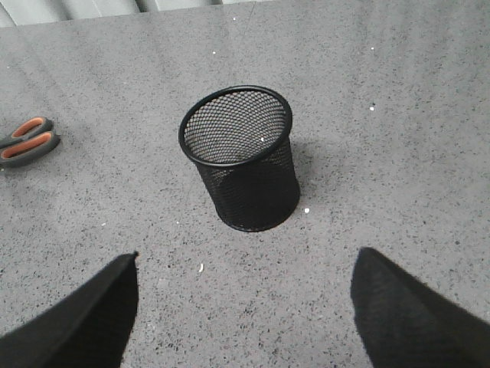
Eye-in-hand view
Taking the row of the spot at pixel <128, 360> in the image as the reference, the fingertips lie above it.
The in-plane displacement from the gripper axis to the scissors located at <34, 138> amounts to 26cm left and 5cm down.
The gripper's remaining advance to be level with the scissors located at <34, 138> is 36cm.
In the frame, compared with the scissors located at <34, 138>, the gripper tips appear lower.
